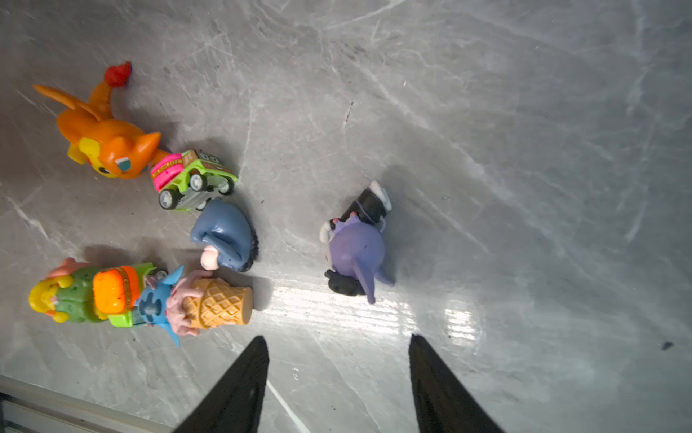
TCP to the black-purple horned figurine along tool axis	5 cm.
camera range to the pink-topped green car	16 cm.
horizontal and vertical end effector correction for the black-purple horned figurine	Right: 1 cm; up: 2 cm.
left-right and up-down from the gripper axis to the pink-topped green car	Left: 10 cm; up: 4 cm.
